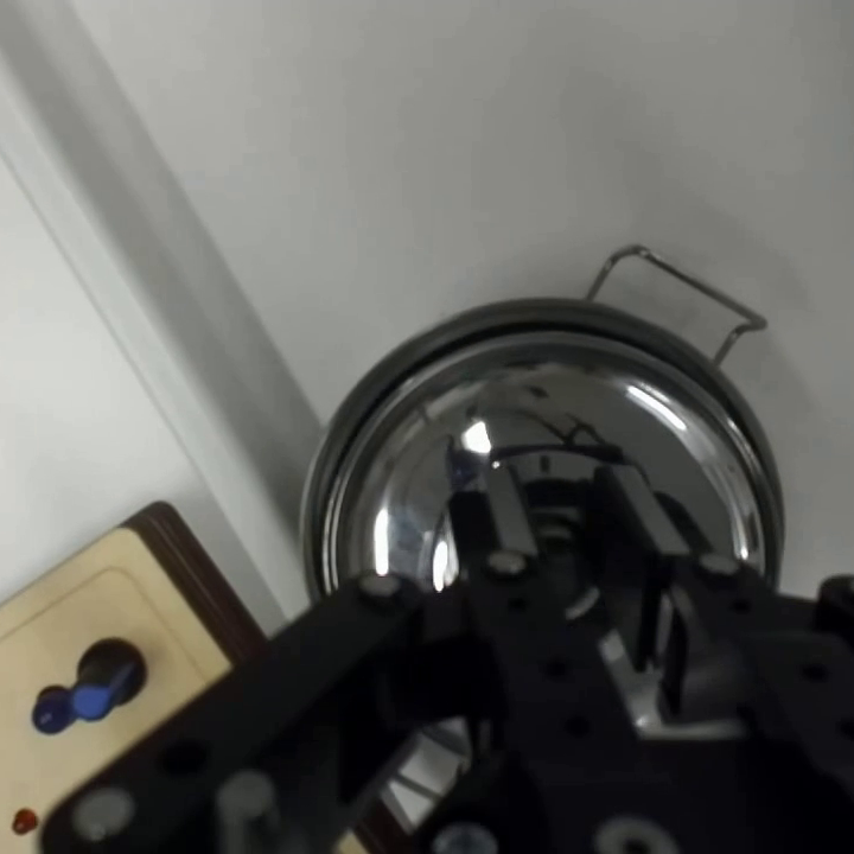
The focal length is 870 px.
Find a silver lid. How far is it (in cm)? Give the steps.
Pixel: (545, 387)
Edge pixels: (320, 452), (757, 433)
Size in the image = √((757 − 320)² + (452 − 433)²) = 437 px
Actual size ≈ 9.1 cm
Depth = focal length × actual size ÷ size in the image = 870 × 9.1 ÷ 437 = 18.1 cm
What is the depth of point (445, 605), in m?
0.13
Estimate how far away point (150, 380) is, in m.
0.20
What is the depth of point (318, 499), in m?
0.19
